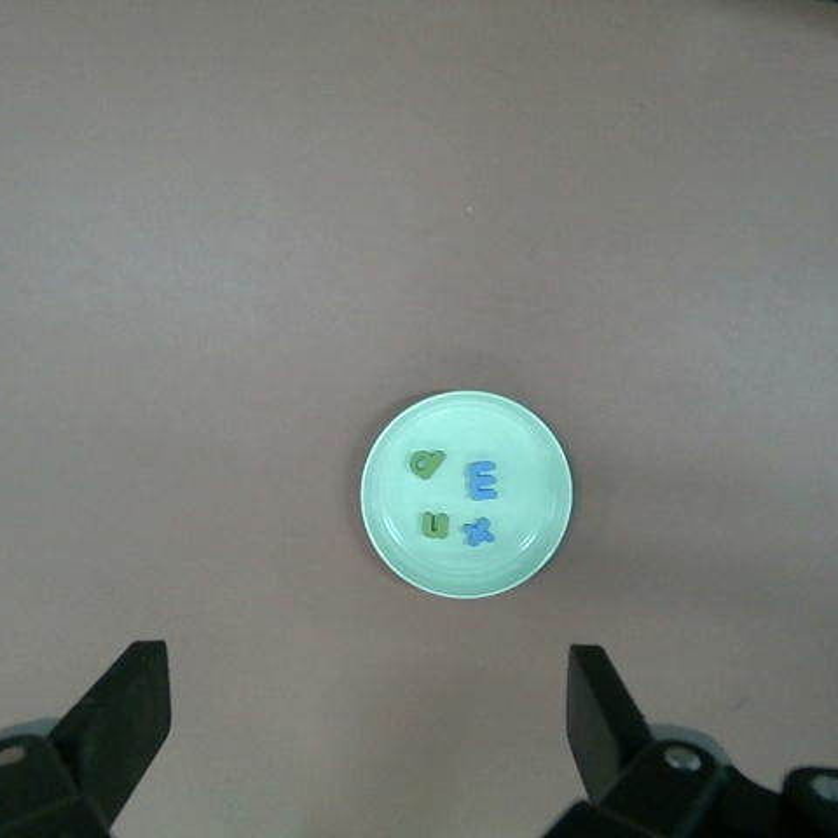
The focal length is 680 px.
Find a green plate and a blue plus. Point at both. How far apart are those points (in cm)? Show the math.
Green plate: at (465, 496), depth ~ 66.4 cm
Blue plus: at (477, 531), depth ~ 66.1 cm
Difference across the image ~ 3.6 cm
Depth difference = 66.4 - 66.1 = 0.3 cm
Total distance = sqrt(difference across the image**2 + depth difference**2) = sqrt(3.6**2 + 0.3**2) = 3.6 cm
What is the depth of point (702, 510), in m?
0.673
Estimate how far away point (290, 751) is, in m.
0.696
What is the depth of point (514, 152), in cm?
63.6
